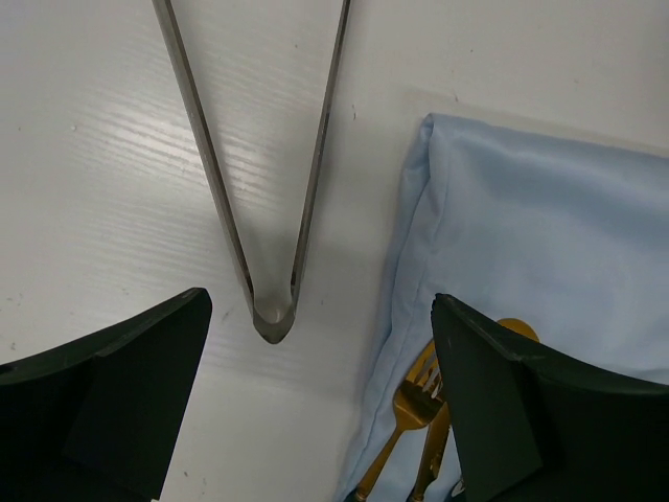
Q: need distance the spot at pixel (x=142, y=371) to the spot at pixel (x=200, y=94)
Use m. Digits only.
A: 0.141
Q: need distance the spot at pixel (x=90, y=331) to the spot at pixel (x=180, y=254)
Use m. Digits only.
A: 0.062
Q: need distance the spot at pixel (x=595, y=230) to the spot at pixel (x=87, y=145)
Use m. Digits only.
A: 0.260
Q: Please report the distance between the lens and the spot at pixel (x=142, y=371). Use m. Digits only.
A: 0.101
Q: What's the depth of the spot at pixel (x=200, y=94) in this frame? Use m. Digits only.
A: 0.194
